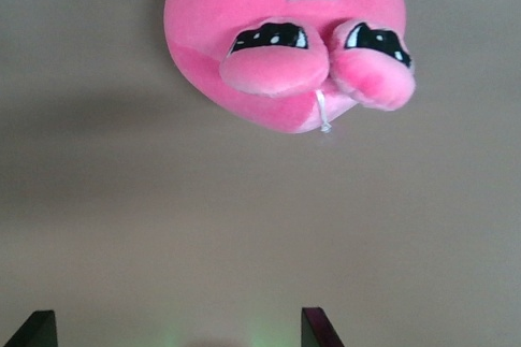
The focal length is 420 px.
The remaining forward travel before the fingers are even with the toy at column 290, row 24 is 10 cm.
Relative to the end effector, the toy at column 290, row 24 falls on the right.
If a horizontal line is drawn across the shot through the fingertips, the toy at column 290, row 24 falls above it.
